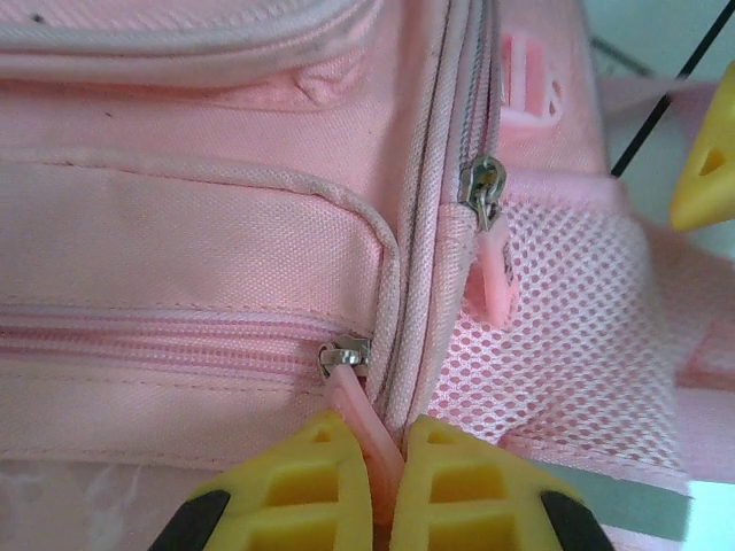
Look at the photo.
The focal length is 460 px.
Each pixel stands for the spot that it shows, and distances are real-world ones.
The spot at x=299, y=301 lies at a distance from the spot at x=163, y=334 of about 3.3 cm.
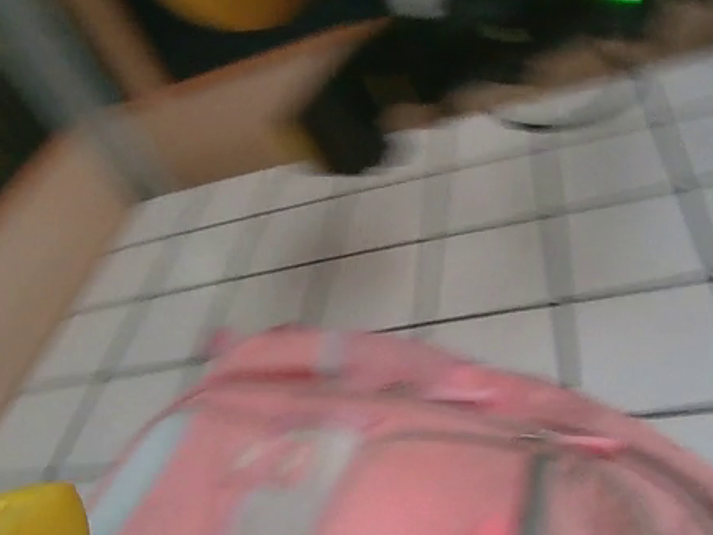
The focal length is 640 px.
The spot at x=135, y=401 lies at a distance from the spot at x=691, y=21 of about 63.1 cm.
